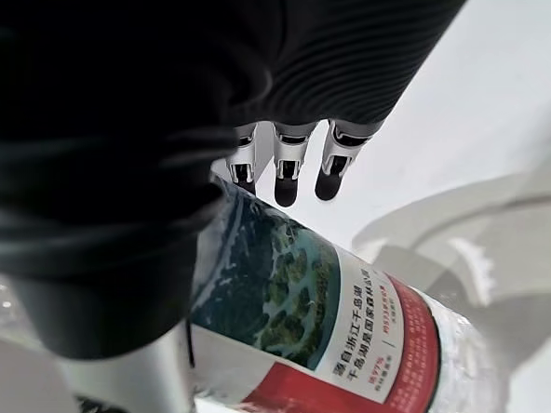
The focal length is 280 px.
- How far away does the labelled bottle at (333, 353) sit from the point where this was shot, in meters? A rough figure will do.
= 0.09
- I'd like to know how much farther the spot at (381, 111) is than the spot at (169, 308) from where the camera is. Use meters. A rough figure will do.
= 0.02
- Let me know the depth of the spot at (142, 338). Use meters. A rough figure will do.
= 0.06
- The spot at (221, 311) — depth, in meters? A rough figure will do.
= 0.08
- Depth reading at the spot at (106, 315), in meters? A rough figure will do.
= 0.05
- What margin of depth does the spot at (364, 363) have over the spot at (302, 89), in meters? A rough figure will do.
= 0.03
